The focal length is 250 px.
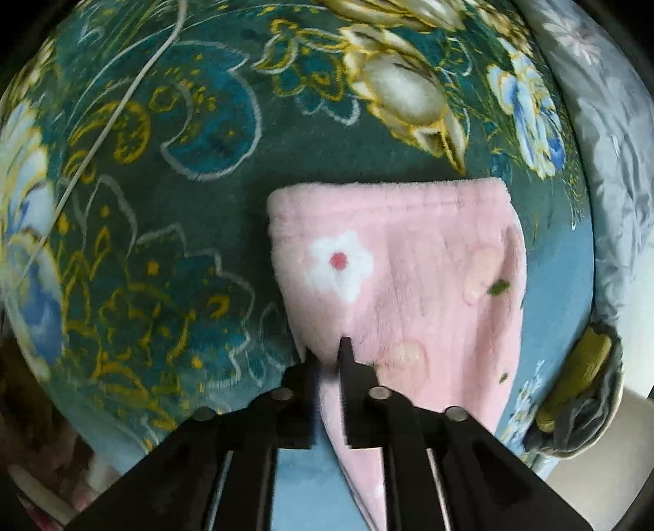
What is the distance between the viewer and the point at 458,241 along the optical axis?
13.3cm

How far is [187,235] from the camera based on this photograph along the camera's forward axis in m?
0.110

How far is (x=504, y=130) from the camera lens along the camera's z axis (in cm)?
16.0

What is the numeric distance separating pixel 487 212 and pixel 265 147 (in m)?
0.136

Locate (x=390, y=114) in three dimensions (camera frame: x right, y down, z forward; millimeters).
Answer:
(40, -104, 130)

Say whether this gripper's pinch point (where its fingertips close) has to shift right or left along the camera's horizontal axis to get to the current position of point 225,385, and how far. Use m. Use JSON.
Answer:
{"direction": "left", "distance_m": 0.059}

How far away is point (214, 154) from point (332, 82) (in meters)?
0.081

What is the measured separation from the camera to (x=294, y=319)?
0.124 metres

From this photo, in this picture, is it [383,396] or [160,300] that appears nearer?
[383,396]

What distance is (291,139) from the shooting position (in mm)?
117

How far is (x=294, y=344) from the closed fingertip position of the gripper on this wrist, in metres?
0.019

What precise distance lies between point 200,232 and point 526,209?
27.6 cm

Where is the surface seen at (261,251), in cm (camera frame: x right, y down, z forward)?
(-3.3, -1.4, 12.4)

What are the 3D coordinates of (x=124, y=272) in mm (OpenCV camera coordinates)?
(-106, -4, 101)

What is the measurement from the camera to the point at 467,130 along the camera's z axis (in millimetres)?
149

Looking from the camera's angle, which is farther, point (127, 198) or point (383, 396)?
point (127, 198)

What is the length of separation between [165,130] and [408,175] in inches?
5.66

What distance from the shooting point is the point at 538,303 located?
222 millimetres

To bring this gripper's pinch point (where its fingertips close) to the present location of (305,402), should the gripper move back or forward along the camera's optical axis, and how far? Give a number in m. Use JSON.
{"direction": "back", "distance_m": 0.052}

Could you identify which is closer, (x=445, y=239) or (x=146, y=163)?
(x=146, y=163)

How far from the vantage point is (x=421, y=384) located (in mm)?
141

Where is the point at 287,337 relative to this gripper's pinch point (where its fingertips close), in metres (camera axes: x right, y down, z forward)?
(-0.021, -0.003, 0.006)

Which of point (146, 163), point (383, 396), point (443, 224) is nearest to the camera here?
point (383, 396)

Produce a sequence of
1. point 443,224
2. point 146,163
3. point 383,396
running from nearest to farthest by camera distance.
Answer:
point 383,396, point 146,163, point 443,224

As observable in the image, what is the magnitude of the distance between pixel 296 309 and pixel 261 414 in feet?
0.194

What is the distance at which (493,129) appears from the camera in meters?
0.156

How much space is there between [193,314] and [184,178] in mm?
70
